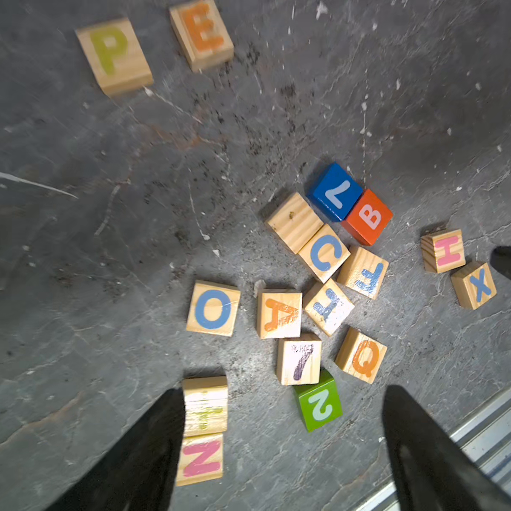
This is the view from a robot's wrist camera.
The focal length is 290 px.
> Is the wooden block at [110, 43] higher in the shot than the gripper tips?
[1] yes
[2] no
1
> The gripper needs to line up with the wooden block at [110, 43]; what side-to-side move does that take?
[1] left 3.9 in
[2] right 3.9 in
1
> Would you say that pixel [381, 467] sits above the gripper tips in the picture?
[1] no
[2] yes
1
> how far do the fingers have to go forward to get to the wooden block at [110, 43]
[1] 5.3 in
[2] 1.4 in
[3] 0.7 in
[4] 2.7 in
1
